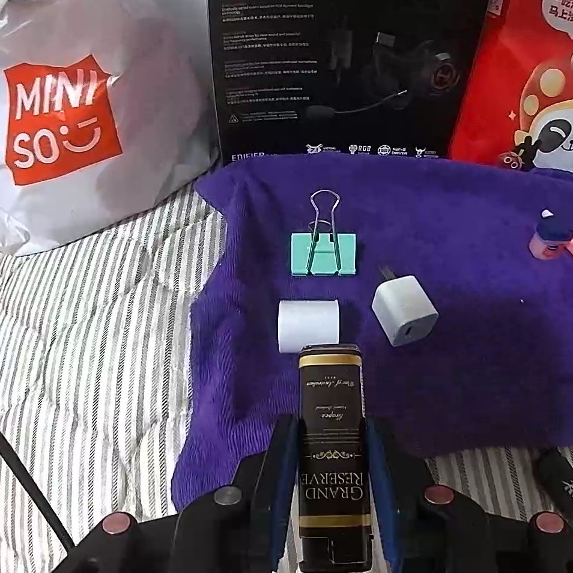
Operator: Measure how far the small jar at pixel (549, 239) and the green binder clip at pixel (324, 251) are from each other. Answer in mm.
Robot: My estimate is 173mm.
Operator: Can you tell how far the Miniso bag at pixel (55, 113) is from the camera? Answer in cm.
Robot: It's about 14cm away.
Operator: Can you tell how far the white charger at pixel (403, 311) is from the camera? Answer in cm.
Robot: 19cm.
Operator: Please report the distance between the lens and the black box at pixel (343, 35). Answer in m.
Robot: I'd estimate 0.20m.
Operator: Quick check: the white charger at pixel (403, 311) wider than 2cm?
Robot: yes
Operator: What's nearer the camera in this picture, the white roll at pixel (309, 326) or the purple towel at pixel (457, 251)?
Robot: Going with the white roll.
